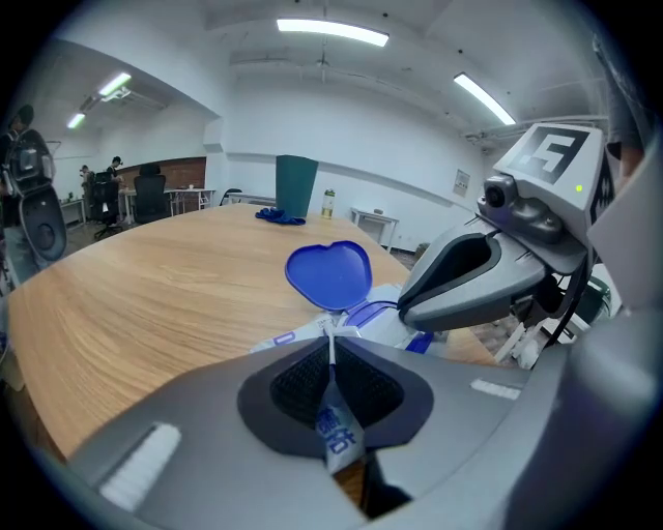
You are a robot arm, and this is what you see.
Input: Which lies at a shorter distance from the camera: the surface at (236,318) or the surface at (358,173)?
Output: The surface at (236,318)
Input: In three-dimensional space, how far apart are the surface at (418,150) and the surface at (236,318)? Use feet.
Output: Around 12.4 feet
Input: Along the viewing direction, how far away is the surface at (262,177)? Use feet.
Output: Around 8.6 feet
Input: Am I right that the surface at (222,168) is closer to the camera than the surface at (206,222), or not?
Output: No
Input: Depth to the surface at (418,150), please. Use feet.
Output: Around 8.3 feet
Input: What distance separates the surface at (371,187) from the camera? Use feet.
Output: Around 9.3 feet
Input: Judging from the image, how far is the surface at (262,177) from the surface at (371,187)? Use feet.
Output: Around 6.9 feet
